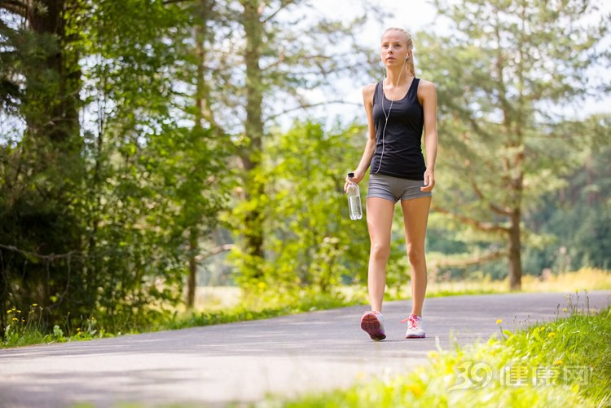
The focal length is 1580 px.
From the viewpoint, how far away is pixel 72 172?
18.7 metres

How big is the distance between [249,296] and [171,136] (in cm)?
738

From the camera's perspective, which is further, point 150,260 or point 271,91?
point 271,91

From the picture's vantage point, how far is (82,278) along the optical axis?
20.5 m

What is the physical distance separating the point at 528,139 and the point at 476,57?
25.4 feet

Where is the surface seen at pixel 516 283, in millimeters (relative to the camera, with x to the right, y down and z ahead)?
(6366, 2401, 47750)

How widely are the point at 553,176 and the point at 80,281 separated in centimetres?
3219

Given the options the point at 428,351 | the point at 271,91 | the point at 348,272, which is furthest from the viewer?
the point at 271,91

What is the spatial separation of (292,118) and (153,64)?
40.8 ft

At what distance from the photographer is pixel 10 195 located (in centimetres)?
1794

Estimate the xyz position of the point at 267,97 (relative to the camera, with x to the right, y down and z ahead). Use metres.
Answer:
(-0.84, -2.37, 35.16)

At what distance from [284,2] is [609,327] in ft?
69.5

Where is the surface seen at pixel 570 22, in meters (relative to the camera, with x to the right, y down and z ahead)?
(7.21, -4.93, 42.94)

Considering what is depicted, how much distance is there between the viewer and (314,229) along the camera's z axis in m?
28.1

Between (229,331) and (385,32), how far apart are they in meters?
4.13

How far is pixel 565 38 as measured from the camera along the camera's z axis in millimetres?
42500

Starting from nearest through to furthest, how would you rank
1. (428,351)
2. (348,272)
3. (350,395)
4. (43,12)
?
1. (350,395)
2. (428,351)
3. (43,12)
4. (348,272)

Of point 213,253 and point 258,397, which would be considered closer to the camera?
point 258,397

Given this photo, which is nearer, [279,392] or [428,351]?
[279,392]

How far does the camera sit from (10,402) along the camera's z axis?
707cm

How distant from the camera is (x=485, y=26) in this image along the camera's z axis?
4547 centimetres

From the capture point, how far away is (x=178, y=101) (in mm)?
23422

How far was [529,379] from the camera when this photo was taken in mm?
9187
